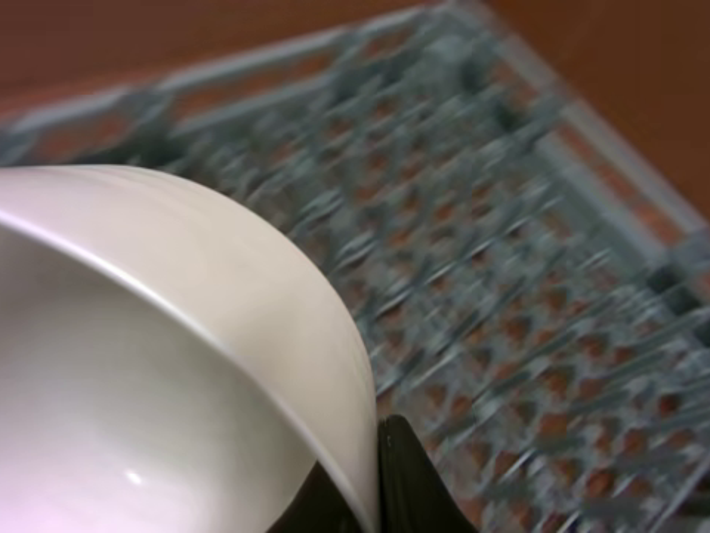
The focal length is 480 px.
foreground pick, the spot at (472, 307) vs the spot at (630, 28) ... the spot at (472, 307)
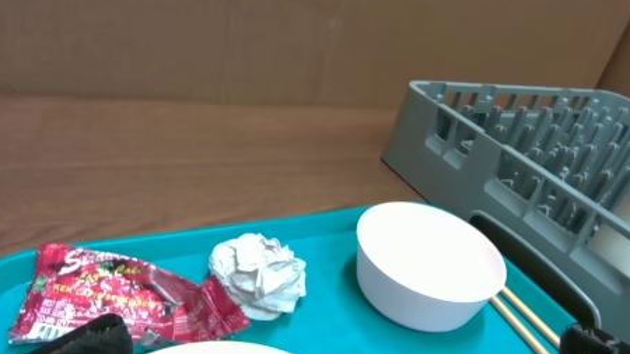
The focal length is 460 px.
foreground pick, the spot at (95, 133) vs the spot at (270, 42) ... the spot at (95, 133)
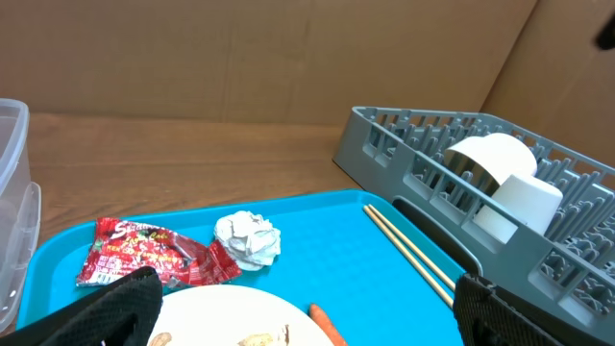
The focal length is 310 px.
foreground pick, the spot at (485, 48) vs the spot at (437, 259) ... the spot at (437, 259)
